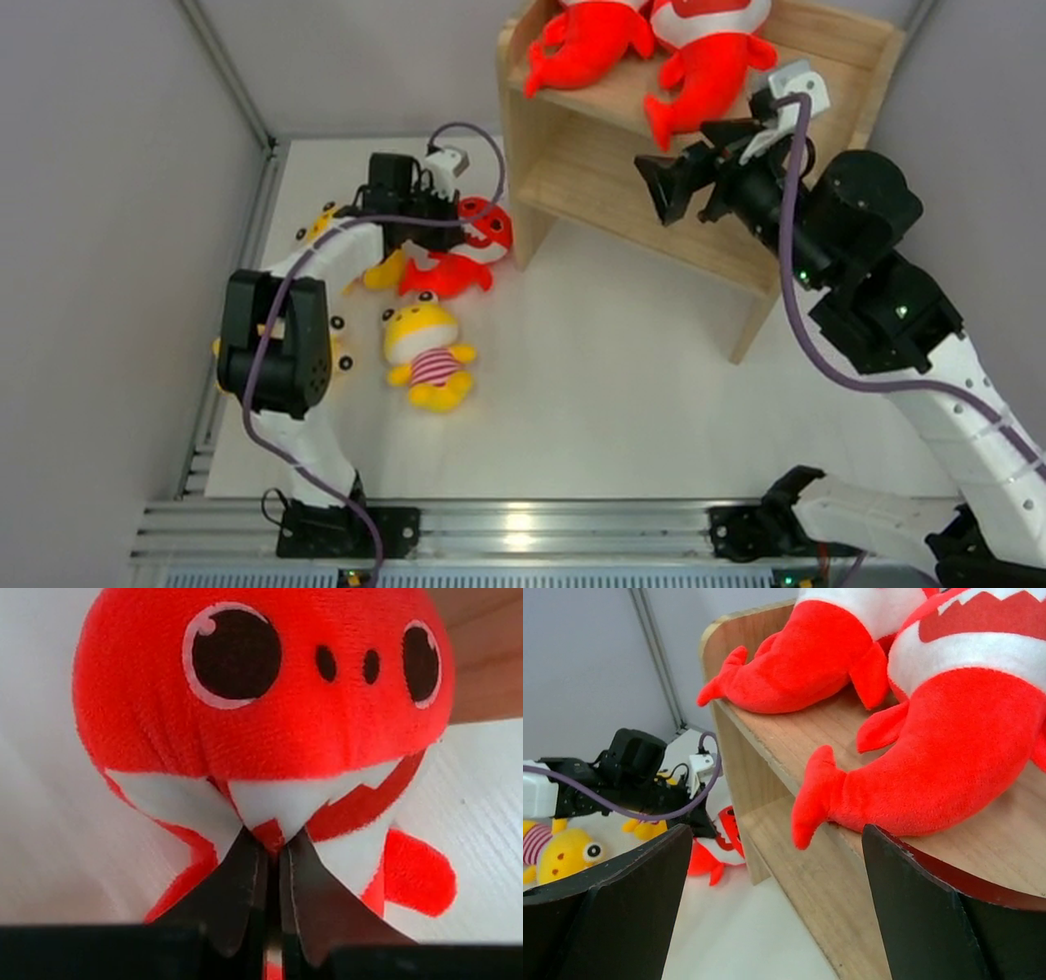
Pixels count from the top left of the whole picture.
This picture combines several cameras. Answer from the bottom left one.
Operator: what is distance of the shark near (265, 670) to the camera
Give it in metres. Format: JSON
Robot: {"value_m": 0.115}
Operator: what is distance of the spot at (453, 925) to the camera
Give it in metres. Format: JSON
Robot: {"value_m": 0.236}
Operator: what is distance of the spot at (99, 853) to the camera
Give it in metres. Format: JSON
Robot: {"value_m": 0.215}
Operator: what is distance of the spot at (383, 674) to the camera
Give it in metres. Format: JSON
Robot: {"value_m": 0.128}
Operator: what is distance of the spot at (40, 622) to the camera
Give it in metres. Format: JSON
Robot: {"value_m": 0.206}
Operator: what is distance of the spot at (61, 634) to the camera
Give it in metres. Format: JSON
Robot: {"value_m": 0.208}
